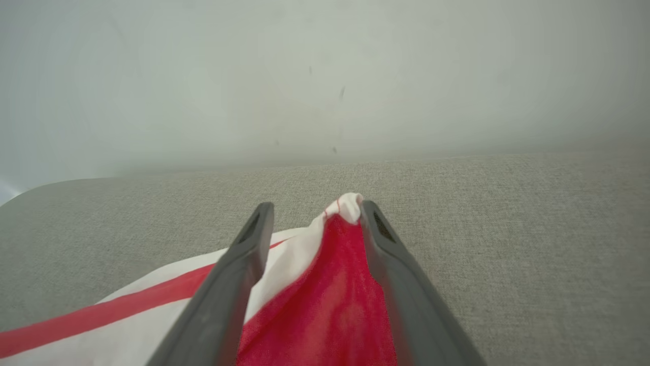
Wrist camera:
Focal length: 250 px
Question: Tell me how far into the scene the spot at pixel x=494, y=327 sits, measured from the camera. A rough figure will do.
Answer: 10 cm.

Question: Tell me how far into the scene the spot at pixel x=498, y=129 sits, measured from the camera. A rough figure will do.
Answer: 32 cm.

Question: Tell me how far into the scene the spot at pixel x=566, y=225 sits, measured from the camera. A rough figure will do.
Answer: 12 cm.

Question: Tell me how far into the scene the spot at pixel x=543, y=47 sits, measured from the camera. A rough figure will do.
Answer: 24 cm.

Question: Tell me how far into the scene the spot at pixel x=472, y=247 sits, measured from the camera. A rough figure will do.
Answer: 12 cm.

